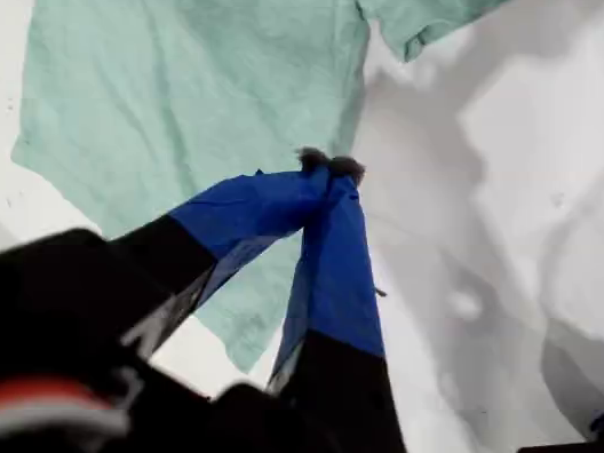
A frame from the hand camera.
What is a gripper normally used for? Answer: It is used to grasp and hold objects.
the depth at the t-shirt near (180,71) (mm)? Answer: 339 mm or so.
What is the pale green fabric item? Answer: It looks like a t-shirt.
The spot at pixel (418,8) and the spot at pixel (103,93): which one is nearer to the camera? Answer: The spot at pixel (418,8) is the nearer one.
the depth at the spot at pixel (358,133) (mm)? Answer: It's 291 mm away.
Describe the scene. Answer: A gripper with blue-wrapped fingers, closed at dark tips, reaches over a white surface. A pale green piece of clothing, apparently a t-shirt, lies spread out beneath it. Shadows fall across the surface on the right.
